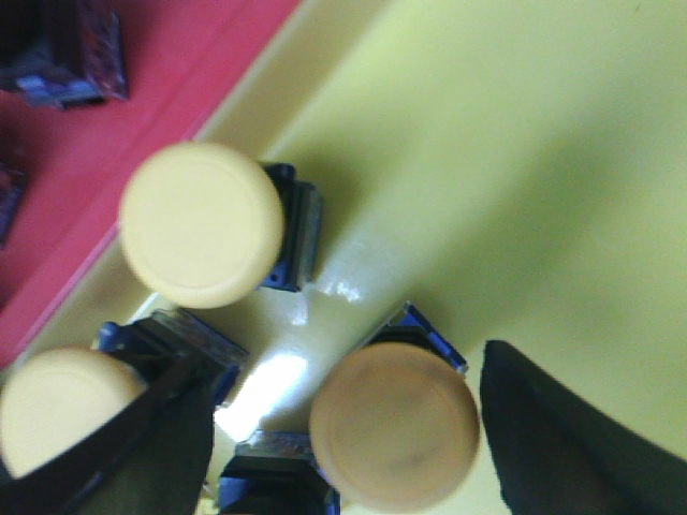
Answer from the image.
lateral correction for the yellow tray @ (x=492, y=147): 51 mm right
end effector advance needed to reach the red tray @ (x=189, y=50): 115 mm
the yellow button @ (x=201, y=217) offset from gripper (L/R): 34 mm left
the red tray @ (x=189, y=50) horizontal offset from tool tip: 58 mm left
fingers-to-yellow button @ (x=201, y=217) vertical offset, gripper frame: 34 mm up
